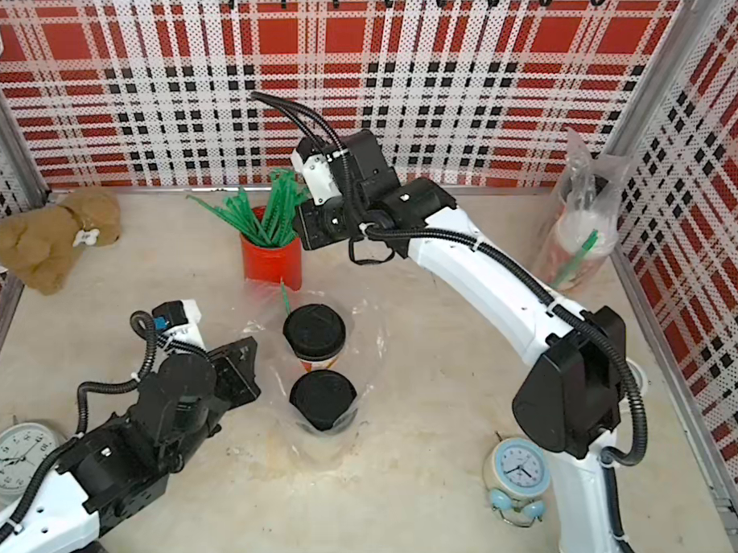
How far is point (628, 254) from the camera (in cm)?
117.6
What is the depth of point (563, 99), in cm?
111.3
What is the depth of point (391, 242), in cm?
64.2
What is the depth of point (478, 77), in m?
1.082
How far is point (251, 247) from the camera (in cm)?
98.0
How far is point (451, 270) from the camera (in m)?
0.595
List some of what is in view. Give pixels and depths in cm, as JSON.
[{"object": "brown teddy bear", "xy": [94, 215], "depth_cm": 105.3}]
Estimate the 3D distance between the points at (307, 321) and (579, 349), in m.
0.358
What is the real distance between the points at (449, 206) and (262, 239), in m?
0.442
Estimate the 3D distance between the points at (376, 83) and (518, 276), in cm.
62.8
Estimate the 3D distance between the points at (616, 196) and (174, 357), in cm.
69.5
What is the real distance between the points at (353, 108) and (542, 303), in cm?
68.5
